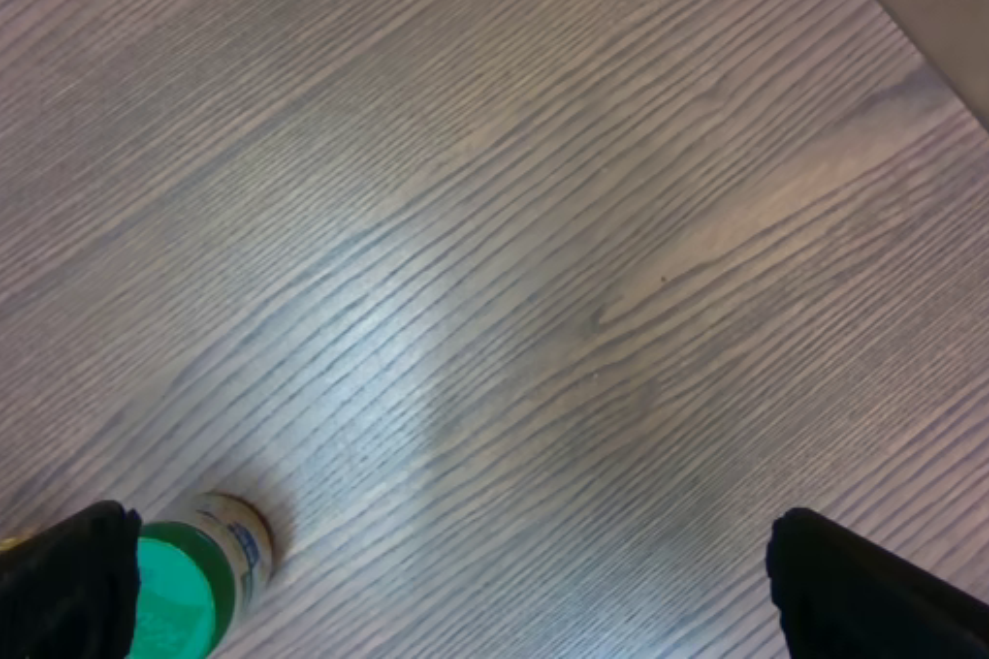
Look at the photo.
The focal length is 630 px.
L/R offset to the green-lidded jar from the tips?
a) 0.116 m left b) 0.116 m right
a
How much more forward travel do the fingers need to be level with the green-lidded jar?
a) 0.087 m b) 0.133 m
b
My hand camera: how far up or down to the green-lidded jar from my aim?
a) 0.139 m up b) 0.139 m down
b
